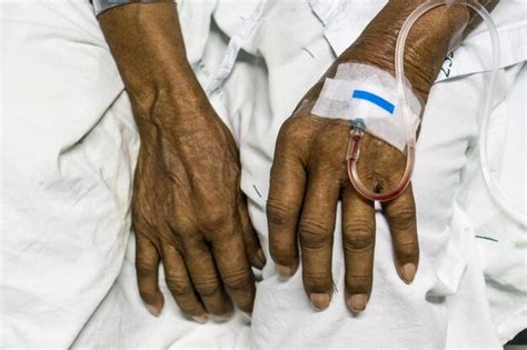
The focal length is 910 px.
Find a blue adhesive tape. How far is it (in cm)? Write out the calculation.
Location: (374, 100)
Endpoints: (354, 91), (394, 109)
Size in pixels = √((394 - 354)² + (109 - 91)²) = 44 px
Real size ≈ 3.3 cm
Distance from the camera = focal length × real size / size in pixels = 910 × 3.3 / 44 = 68.2 cm
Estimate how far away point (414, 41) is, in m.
0.731
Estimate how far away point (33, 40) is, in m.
0.753
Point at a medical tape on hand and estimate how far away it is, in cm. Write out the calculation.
Location: (367, 102)
Endpoints: (326, 81), (417, 126)
Size in pixels = √((417 - 326)² + (126 - 81)²) = 102 px
Real size ≈ 7.7 cm
Distance from the camera = focal length × real size / size in pixels = 910 × 7.7 / 102 = 68.7 cm
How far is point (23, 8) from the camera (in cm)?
77.0
